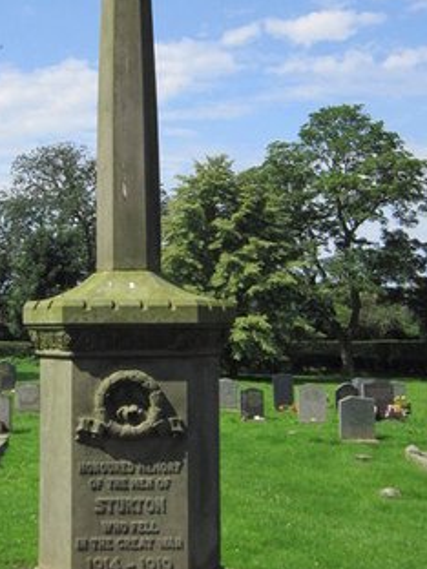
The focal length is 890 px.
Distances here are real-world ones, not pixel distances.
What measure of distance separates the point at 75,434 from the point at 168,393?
0.59m

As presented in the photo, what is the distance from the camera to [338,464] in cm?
1530

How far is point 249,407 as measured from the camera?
74.1 ft

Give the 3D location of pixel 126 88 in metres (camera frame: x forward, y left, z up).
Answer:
(5.49, 0.54, 1.22)

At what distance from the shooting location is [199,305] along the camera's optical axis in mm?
5131

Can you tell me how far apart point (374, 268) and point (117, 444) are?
42264 millimetres

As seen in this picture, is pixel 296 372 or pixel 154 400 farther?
pixel 296 372

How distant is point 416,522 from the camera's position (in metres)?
10.8

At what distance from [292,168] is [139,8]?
41.9 m

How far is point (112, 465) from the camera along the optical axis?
5208 mm

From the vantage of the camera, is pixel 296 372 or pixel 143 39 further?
pixel 296 372

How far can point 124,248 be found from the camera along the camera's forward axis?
544 cm

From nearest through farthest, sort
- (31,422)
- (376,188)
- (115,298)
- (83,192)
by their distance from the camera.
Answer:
(115,298) < (31,422) < (376,188) < (83,192)

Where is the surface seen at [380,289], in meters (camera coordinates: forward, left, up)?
(46.19, -8.39, -0.18)

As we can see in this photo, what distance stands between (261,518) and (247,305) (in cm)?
2746

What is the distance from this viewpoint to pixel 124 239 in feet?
17.9

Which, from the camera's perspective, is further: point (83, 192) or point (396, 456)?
point (83, 192)

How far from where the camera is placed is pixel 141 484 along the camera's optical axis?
5.23m

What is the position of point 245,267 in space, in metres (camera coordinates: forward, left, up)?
(37.54, -1.31, 0.74)

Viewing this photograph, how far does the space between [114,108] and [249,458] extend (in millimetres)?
11133

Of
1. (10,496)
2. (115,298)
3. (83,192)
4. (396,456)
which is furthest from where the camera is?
(83,192)

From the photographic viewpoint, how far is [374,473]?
14.3 metres

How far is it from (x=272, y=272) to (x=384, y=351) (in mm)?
13623
